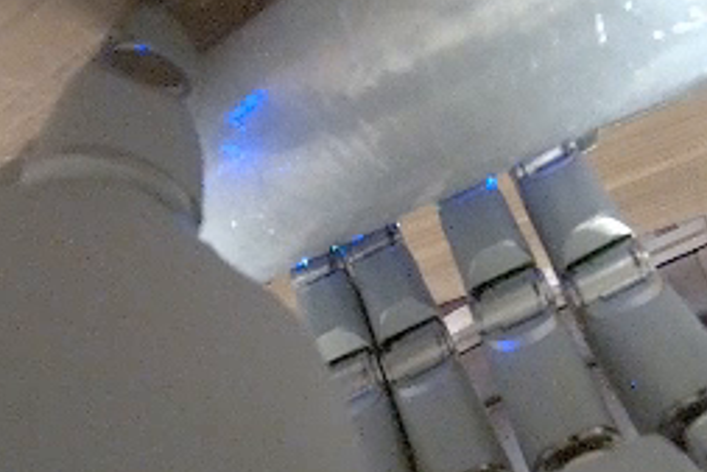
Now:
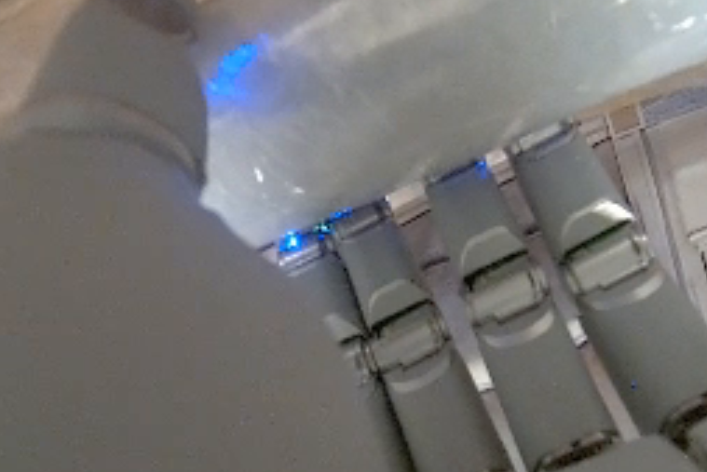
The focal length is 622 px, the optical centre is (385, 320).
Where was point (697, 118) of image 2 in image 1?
out of view
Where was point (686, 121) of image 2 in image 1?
out of view
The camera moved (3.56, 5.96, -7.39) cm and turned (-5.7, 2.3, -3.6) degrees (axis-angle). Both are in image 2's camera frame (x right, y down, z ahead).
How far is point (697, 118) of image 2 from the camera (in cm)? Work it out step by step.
Match in image 1: out of view, so can't triangulate
Depth by eye ≈ 50.7 cm
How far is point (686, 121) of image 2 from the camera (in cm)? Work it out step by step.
Match in image 1: out of view, so can't triangulate
Depth by eye ≈ 50.9 cm
